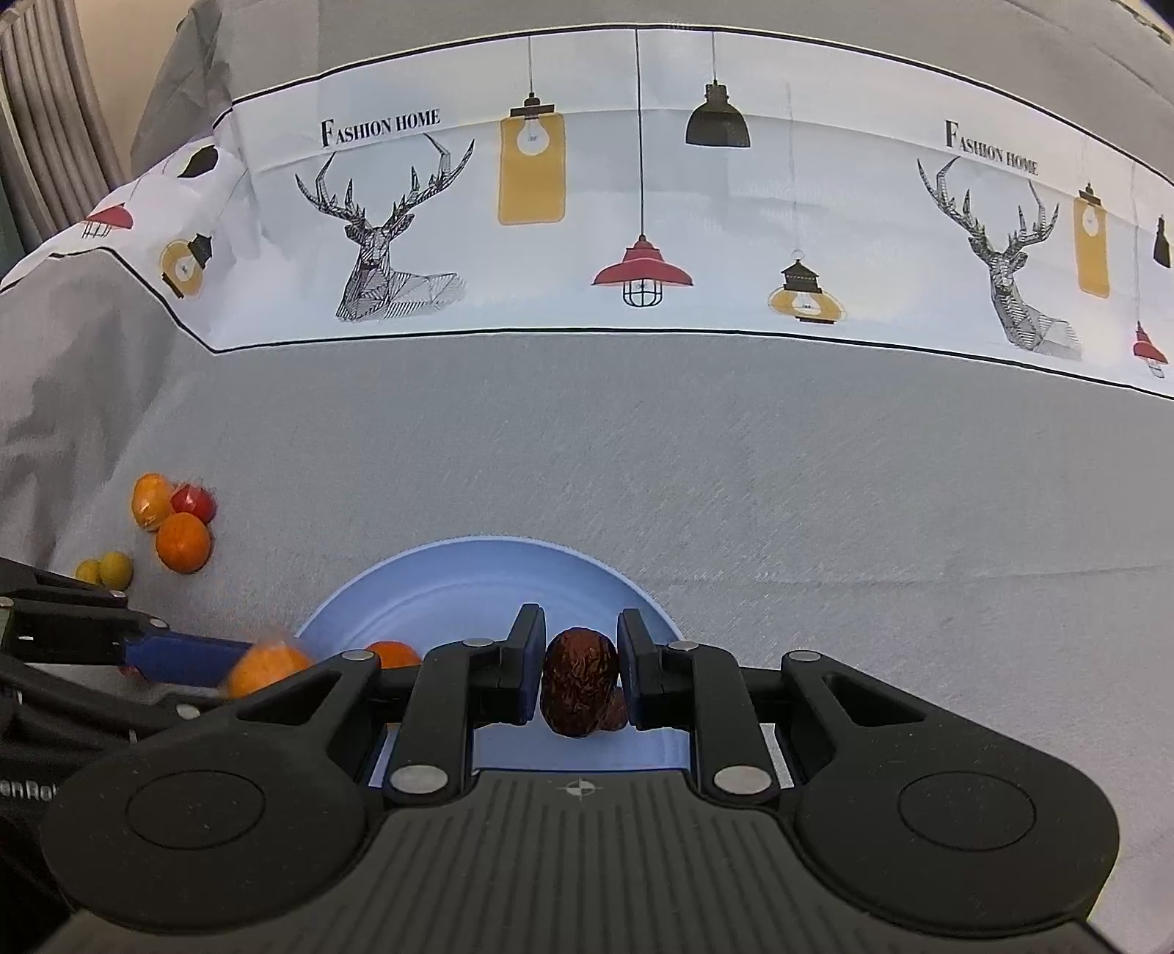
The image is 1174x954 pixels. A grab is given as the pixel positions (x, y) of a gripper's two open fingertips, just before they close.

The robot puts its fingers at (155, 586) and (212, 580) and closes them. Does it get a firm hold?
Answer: No

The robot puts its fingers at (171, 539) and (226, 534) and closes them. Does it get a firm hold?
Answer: Yes

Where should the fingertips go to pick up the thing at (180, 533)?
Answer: [[157, 589], [232, 499]]

